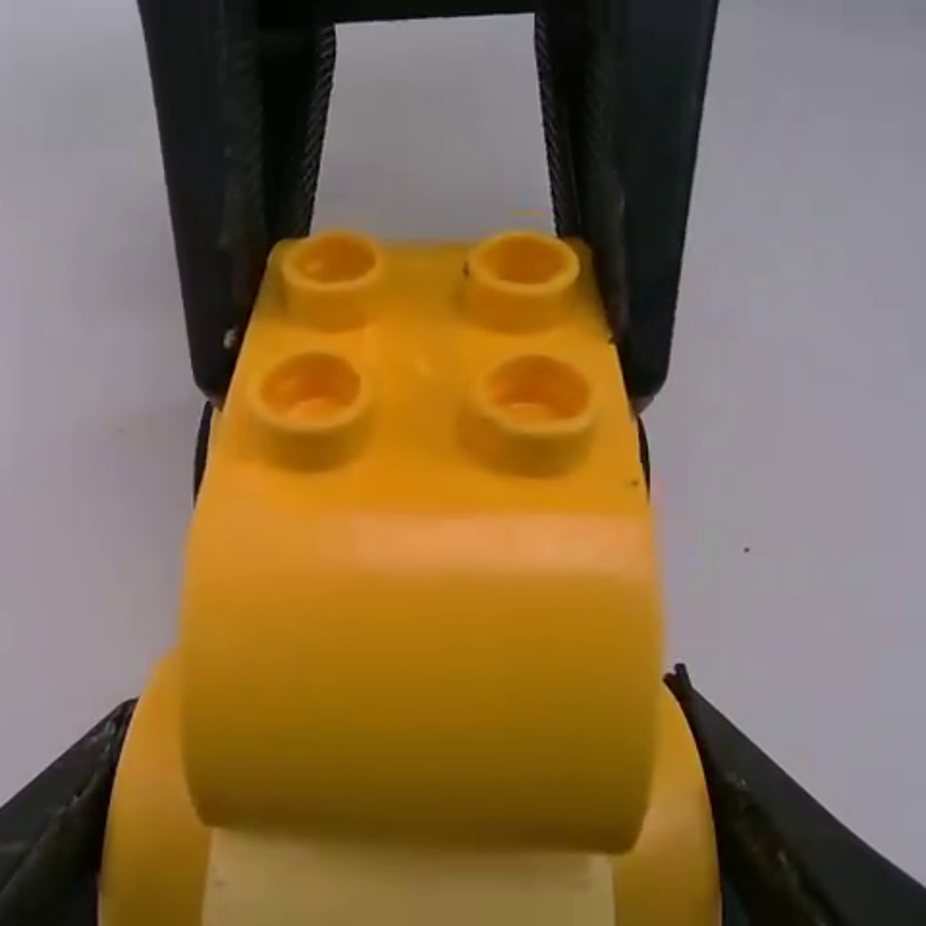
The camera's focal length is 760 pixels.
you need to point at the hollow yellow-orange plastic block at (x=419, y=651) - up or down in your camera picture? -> up
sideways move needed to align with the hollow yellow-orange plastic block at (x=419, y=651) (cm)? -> 0.3 cm right
